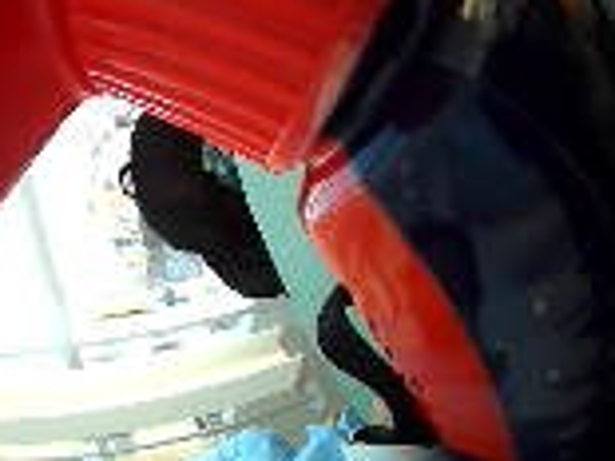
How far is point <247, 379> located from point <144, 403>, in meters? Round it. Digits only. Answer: 0.48
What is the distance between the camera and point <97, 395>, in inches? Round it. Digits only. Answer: 41
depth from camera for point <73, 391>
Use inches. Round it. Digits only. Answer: 39
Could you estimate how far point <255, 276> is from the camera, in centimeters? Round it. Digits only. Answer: 78
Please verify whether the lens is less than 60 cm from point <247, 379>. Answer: No
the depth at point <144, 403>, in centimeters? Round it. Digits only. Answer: 109
